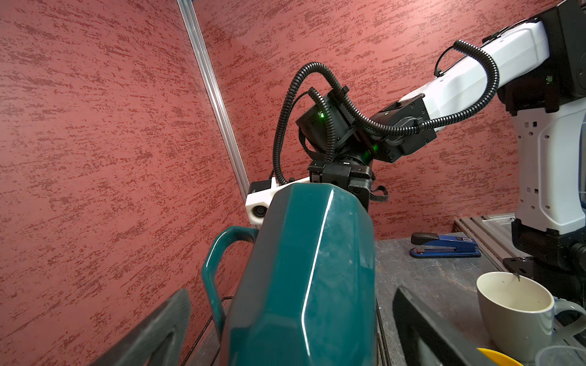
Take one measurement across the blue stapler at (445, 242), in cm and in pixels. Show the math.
Actual size ≈ 5.6 cm
Edge pixels: (445, 235), (445, 257)
Size in pixels = 257 - 235 = 22 px
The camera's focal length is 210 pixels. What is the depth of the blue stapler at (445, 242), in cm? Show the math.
Depth = focal length · actual size / size in pixels = 210 · 5.6 / 22 = 53.5 cm
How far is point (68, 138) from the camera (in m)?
0.37
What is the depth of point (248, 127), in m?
0.81
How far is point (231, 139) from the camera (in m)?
0.83
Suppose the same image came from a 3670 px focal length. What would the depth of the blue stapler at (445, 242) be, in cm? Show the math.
Depth = focal length · actual size / size in pixels = 3670 · 5.6 / 22 = 934.2 cm
